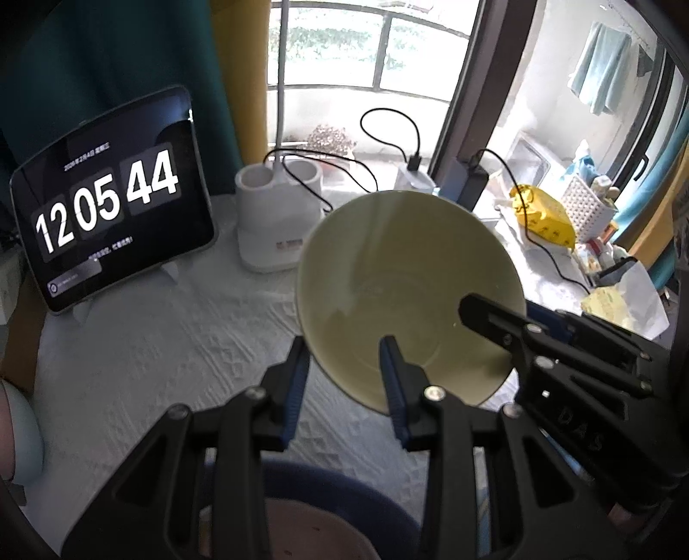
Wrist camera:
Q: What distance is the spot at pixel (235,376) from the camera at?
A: It's 7.8 inches away.
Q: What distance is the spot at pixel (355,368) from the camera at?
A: It's 5.7 inches away.
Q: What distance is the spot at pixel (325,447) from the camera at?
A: It's 6.9 inches away.
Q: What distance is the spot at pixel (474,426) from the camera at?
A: It's 2.5 inches away.
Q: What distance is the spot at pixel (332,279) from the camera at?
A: It's 5.9 inches away.
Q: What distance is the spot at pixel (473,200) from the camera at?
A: It's 11.8 inches away.
